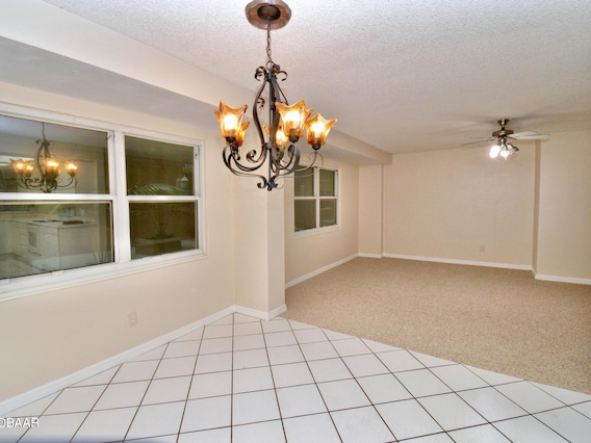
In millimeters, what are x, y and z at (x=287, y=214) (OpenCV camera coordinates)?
(-127, -108, 4705)

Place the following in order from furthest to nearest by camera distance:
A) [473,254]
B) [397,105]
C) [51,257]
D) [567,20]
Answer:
[473,254] → [397,105] → [51,257] → [567,20]

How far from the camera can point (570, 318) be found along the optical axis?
11.4 ft

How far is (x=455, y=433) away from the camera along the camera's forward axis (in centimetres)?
179

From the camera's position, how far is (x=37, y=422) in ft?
6.01

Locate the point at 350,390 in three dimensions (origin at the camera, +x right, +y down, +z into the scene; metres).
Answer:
(0.39, 1.23, 2.18)

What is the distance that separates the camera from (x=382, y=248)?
7089 millimetres

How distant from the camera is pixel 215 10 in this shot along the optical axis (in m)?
1.66

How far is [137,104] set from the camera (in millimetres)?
2425

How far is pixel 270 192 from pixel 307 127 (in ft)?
5.61

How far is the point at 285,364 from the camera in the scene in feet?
8.25

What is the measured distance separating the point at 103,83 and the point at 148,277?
164cm

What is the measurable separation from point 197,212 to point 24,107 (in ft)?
5.41

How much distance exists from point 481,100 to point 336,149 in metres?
2.06

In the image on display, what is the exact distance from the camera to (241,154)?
11.5 feet

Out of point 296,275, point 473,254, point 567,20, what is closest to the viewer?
point 567,20

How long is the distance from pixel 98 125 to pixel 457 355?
3.62 m

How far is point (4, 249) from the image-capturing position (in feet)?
6.50

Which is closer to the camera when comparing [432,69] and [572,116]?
[432,69]

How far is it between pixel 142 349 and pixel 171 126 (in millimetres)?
2125

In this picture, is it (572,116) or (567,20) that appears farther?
(572,116)

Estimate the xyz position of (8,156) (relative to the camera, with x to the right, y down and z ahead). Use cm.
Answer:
(-196, -45, 199)
